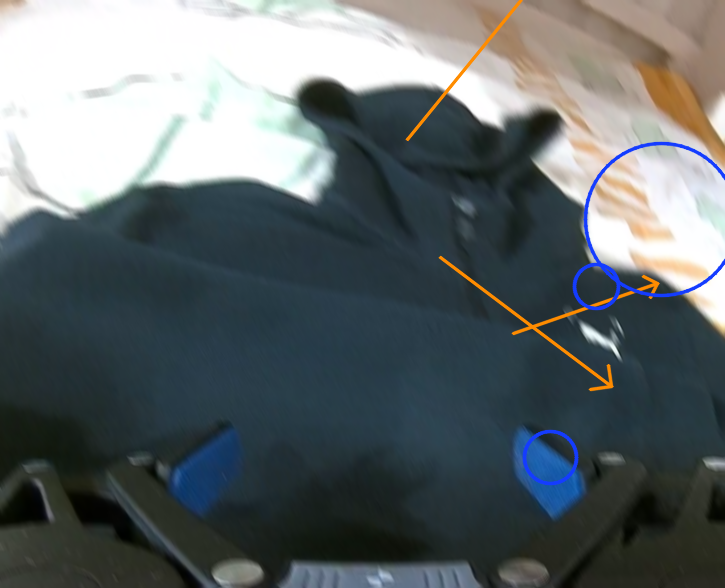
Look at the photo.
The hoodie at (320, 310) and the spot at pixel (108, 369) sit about 10 centimeters from each other.
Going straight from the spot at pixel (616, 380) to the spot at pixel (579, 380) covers 3 centimeters.
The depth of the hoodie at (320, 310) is 22 centimeters.
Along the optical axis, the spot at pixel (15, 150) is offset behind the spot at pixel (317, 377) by 5 centimeters.
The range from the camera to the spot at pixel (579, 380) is 23 centimeters.
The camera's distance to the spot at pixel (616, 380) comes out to 24 centimeters.
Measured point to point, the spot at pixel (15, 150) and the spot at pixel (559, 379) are 35 centimeters apart.
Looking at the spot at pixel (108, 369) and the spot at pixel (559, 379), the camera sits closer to the spot at pixel (108, 369).
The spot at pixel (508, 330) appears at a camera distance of 24 centimeters.
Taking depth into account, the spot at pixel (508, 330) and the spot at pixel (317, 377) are 11 centimeters apart.
